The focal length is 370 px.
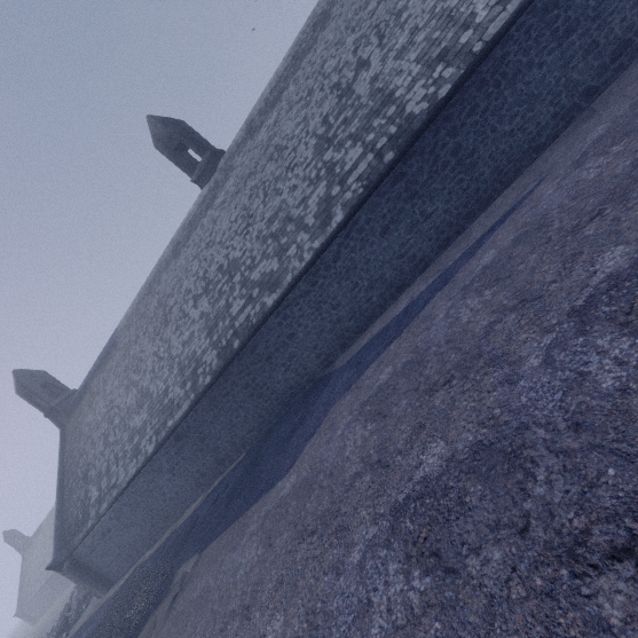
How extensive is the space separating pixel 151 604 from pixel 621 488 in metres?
13.1

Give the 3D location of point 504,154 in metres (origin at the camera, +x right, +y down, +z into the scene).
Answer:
(4.91, -4.37, 9.39)

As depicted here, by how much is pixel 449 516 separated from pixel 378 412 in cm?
317

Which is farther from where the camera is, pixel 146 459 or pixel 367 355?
pixel 146 459

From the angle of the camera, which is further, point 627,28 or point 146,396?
point 146,396

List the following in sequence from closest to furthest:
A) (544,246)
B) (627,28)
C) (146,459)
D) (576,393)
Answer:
1. (576,393)
2. (544,246)
3. (627,28)
4. (146,459)

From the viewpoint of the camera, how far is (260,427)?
14.5 metres

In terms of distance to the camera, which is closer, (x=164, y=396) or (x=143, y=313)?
(x=164, y=396)

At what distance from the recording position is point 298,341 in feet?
41.7

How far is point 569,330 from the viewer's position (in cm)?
425

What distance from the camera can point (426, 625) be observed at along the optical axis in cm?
337

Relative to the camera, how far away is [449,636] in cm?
313

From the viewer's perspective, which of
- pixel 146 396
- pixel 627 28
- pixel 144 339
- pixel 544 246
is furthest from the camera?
pixel 144 339

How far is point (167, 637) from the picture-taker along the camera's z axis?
8.51 metres

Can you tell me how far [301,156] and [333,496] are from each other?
10990mm

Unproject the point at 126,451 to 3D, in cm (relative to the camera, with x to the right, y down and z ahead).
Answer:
(-893, 614, 1754)

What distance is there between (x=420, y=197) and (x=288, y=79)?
9.04 metres

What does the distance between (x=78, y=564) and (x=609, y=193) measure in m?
26.9

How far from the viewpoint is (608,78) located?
27.5 feet

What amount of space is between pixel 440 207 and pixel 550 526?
881 centimetres

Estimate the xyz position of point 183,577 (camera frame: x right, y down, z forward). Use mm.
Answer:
(-3718, 7114, 10523)

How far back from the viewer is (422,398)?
6094 mm

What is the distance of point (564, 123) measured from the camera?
889cm
